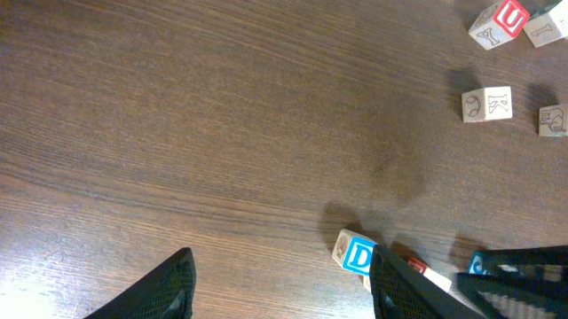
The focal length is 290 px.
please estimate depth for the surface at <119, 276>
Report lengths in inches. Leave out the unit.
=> 10.0
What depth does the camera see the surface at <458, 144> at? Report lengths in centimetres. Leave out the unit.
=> 30.2
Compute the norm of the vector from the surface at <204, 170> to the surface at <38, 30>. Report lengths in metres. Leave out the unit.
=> 0.185
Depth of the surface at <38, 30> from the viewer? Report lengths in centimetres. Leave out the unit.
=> 24.6
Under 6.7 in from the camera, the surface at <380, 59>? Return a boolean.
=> False
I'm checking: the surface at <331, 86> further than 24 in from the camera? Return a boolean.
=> False
